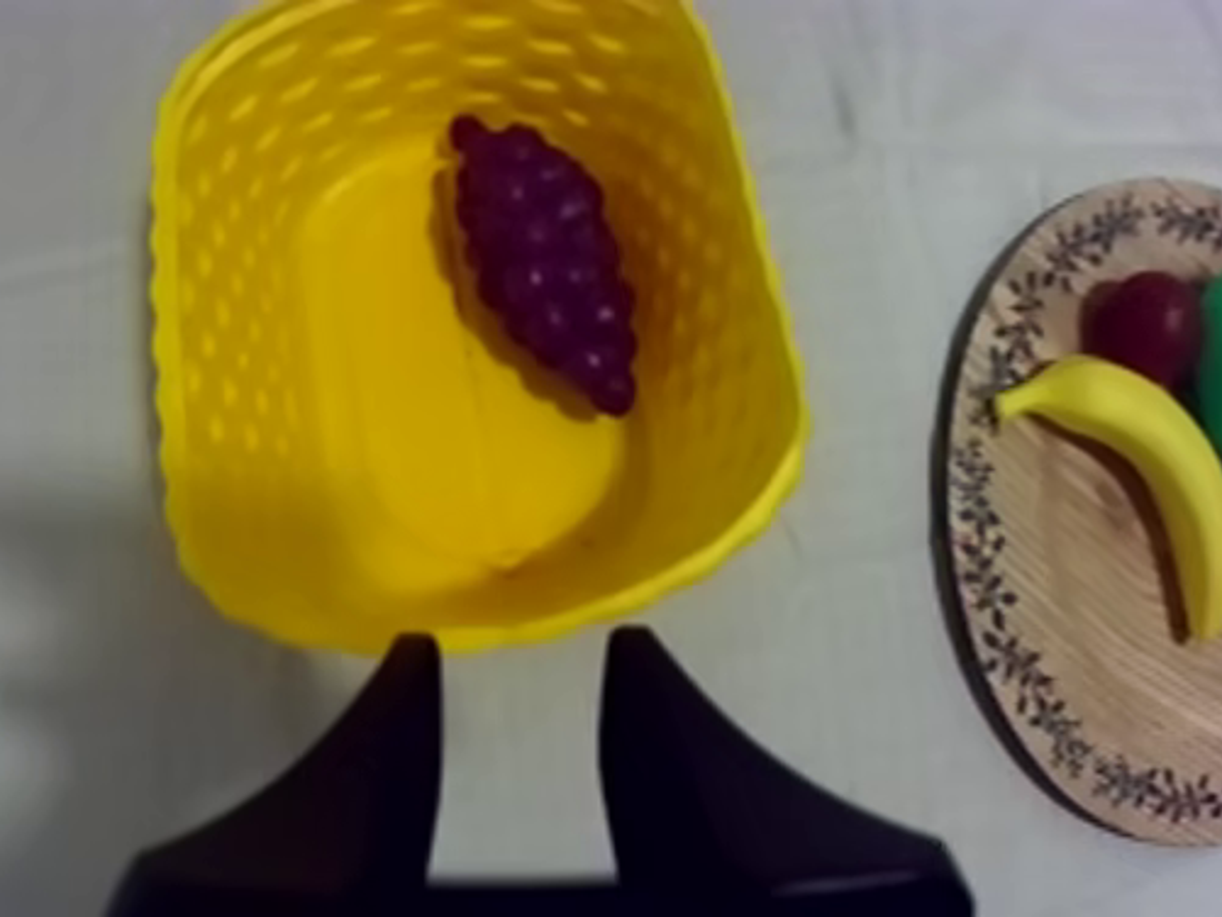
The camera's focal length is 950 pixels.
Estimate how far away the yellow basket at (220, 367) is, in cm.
29.6
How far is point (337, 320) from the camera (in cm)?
39.5
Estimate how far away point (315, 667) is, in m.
0.374
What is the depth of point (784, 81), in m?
0.404
